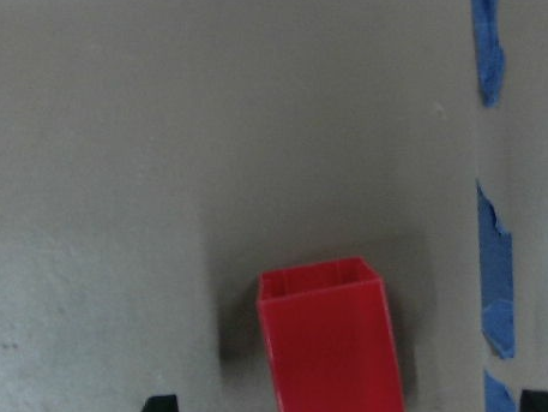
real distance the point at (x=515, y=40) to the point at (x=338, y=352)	10.3 cm.
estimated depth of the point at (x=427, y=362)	16.9 cm.
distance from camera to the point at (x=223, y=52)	15.8 cm.
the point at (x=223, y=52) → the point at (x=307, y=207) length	5.0 cm.
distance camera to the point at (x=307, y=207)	16.3 cm.
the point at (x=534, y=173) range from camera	16.3 cm.
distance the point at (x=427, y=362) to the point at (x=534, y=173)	6.6 cm.
